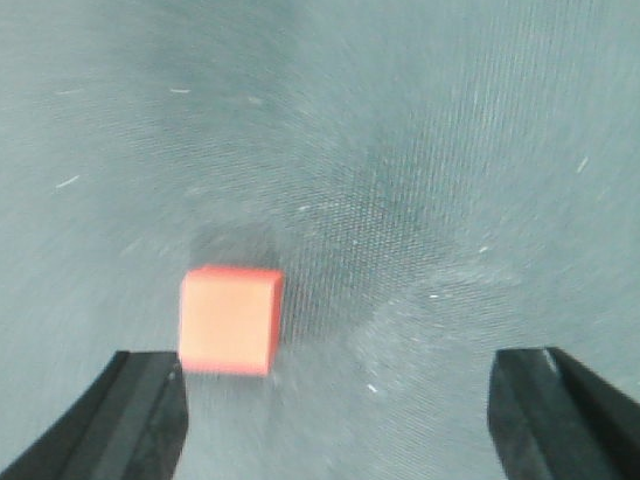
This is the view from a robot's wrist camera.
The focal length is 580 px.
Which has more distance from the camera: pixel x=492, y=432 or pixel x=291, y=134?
pixel x=291, y=134
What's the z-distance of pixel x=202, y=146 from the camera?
24.8 cm
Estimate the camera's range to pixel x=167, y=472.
11.0 cm
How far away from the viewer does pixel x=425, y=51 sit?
24.1 cm
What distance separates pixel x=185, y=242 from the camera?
25.2 cm
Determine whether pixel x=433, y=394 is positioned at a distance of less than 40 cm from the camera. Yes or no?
yes
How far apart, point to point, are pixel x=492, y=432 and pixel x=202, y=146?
17.6 cm
